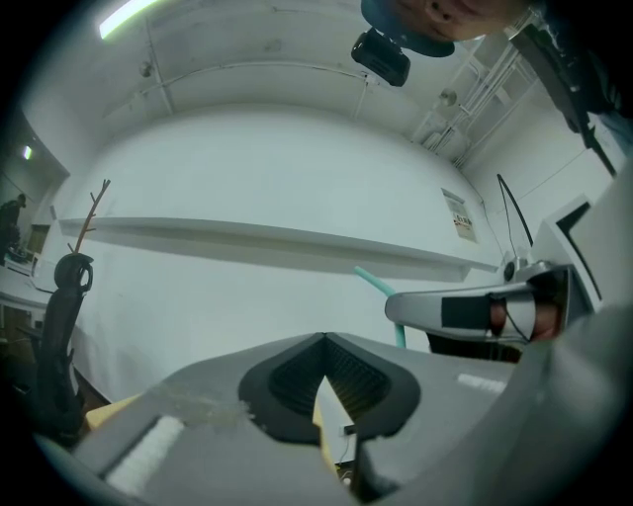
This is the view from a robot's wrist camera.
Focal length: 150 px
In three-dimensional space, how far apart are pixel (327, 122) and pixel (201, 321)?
1807 mm
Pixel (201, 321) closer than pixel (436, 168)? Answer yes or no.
yes
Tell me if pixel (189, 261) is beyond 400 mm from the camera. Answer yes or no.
yes
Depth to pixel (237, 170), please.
758 mm
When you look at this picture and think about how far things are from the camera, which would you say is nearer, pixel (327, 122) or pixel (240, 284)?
pixel (240, 284)
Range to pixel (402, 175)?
1017 mm
